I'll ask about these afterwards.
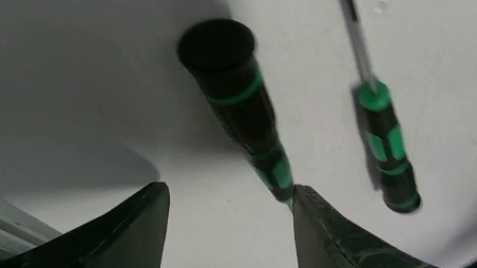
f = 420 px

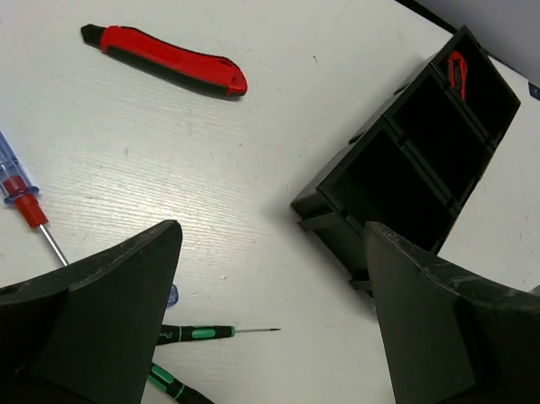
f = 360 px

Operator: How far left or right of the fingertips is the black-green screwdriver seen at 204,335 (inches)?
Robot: 2.5 inches to the left.
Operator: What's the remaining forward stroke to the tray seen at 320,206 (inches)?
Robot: Approx. 4.8 inches.
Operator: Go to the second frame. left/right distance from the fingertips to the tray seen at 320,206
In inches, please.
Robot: 1.5 inches to the right.
